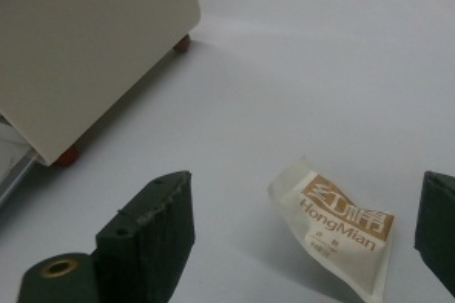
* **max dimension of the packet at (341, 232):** 6.2 cm
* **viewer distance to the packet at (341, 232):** 14.8 cm
